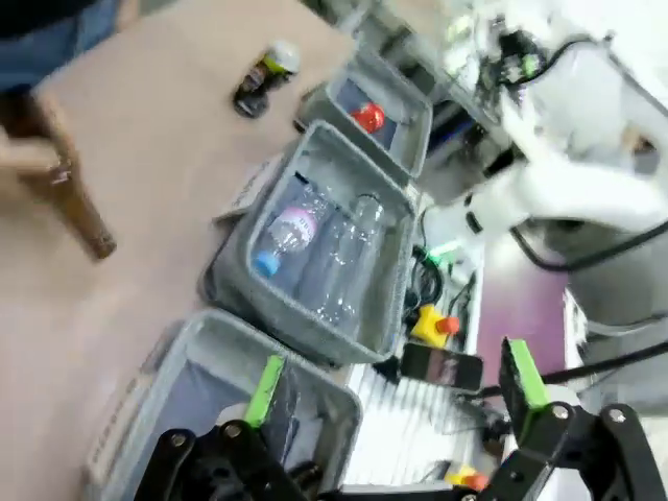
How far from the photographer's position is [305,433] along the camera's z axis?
0.433 metres

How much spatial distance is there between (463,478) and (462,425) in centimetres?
14.2

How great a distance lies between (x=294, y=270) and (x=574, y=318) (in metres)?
1.321

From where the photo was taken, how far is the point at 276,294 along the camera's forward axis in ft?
1.194

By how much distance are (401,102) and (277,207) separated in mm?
456

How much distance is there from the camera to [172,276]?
0.413 meters

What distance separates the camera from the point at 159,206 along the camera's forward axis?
43.0 cm

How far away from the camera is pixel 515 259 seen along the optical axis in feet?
3.462

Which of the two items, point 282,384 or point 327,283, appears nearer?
point 282,384

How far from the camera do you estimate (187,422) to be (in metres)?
0.355

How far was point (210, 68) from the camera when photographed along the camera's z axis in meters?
0.553

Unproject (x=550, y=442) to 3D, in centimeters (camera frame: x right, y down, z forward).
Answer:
(5.3, 4.6, 7.5)

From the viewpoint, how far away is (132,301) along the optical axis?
0.373 metres

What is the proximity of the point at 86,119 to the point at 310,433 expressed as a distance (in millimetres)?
497

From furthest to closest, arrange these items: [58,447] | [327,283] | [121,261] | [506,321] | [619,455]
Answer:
1. [506,321]
2. [327,283]
3. [121,261]
4. [58,447]
5. [619,455]

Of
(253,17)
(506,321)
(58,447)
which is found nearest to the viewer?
(58,447)

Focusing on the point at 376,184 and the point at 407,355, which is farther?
the point at 407,355

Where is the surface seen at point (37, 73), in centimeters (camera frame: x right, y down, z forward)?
(-43.8, -26.9, 38.6)

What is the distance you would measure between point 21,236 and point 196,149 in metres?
0.264

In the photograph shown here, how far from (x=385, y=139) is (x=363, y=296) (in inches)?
14.89

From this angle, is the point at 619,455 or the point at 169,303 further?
the point at 169,303

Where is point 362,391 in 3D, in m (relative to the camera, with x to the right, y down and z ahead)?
(0.054, 0.255, 0.681)

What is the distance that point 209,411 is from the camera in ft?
1.228
